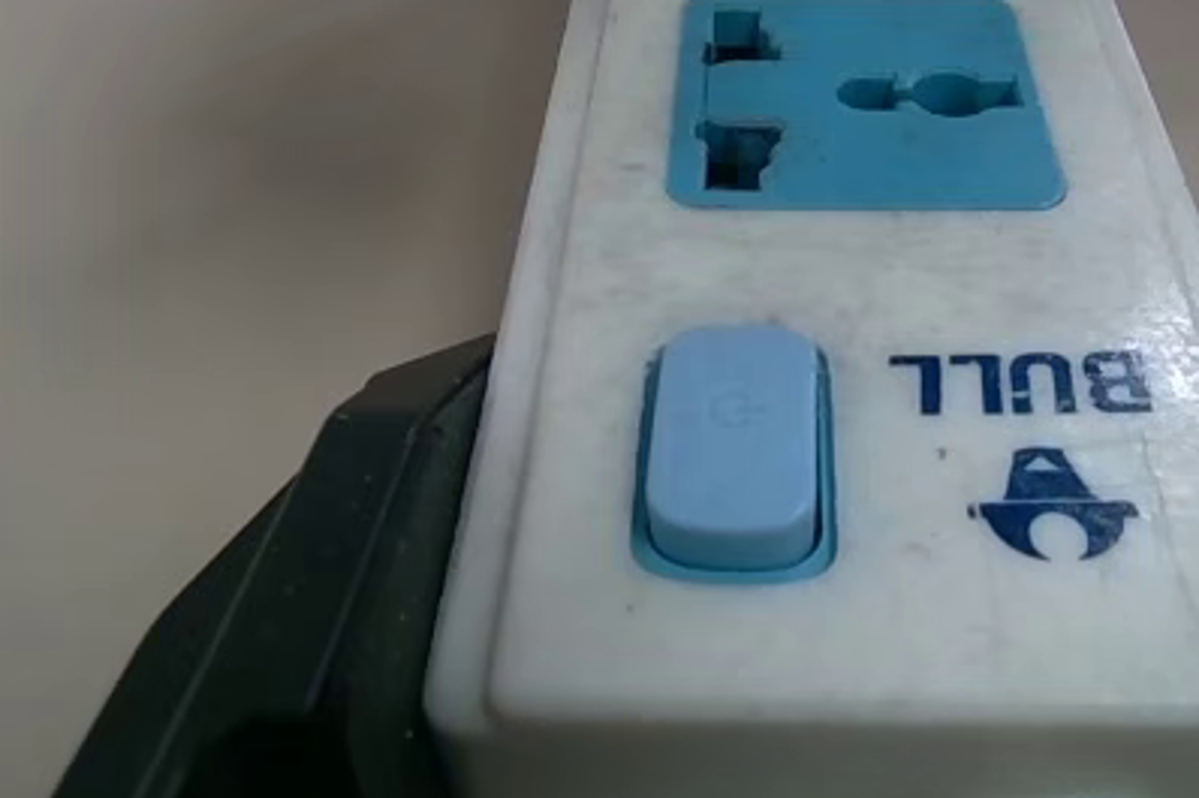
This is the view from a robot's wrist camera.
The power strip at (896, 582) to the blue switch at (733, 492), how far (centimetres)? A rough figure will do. The distance is about 1 cm.
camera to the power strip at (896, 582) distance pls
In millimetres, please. Approximately 72 mm.
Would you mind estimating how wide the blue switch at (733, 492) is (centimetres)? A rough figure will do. Probably around 1 cm.
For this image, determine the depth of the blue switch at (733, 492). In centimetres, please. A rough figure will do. It's roughly 7 cm from the lens.
